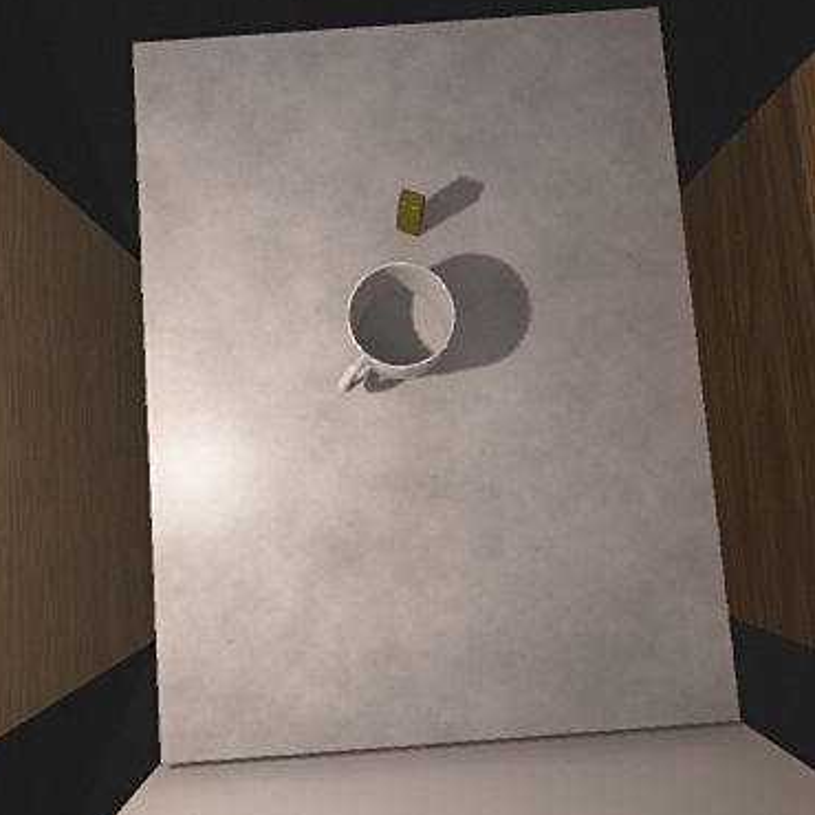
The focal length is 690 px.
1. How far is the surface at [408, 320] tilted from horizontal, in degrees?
0
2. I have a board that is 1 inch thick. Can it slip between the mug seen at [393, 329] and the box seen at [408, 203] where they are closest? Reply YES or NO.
YES
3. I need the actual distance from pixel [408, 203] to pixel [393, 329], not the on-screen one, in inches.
5
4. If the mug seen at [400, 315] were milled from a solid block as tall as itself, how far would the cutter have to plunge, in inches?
3
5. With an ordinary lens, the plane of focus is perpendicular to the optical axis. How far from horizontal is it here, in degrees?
7
